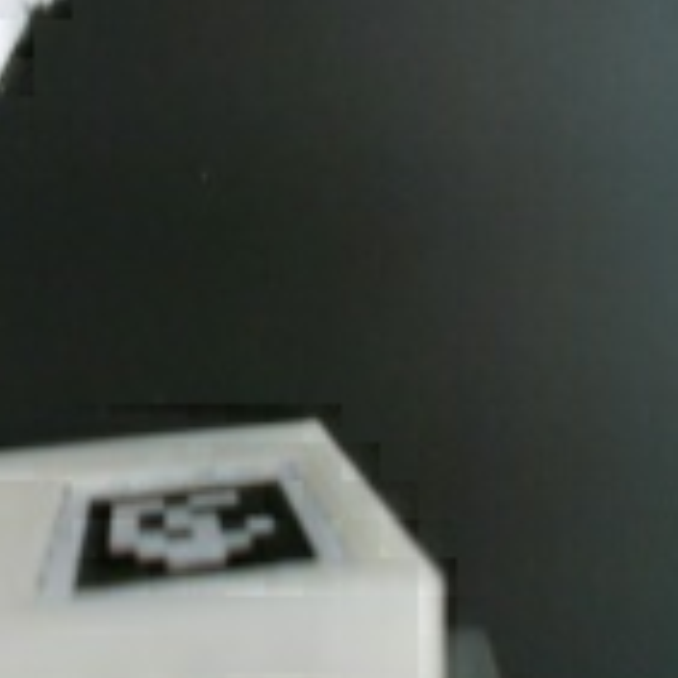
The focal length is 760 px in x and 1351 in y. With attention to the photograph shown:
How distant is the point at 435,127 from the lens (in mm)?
107

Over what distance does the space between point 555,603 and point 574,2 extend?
0.161ft

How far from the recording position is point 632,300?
0.116m

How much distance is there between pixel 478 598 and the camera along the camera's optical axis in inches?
4.42

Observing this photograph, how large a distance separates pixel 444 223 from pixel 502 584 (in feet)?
0.100

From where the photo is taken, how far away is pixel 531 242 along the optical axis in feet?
0.366

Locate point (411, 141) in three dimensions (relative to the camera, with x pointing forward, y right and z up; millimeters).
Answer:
(106, 10, 15)

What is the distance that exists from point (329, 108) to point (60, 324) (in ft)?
0.128

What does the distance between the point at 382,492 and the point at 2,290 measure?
0.053m

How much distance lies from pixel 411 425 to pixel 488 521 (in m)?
0.014

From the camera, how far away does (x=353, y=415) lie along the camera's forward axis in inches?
4.18

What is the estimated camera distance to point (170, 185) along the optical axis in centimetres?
9.8

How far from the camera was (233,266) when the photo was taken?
101 millimetres

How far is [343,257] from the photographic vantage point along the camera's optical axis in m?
0.104

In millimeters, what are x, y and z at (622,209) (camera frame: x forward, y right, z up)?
(115, 41, 11)

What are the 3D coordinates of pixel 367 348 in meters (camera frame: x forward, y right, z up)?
(0.106, 0.004, -0.001)

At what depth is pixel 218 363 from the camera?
3.97 inches

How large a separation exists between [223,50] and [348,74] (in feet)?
0.056
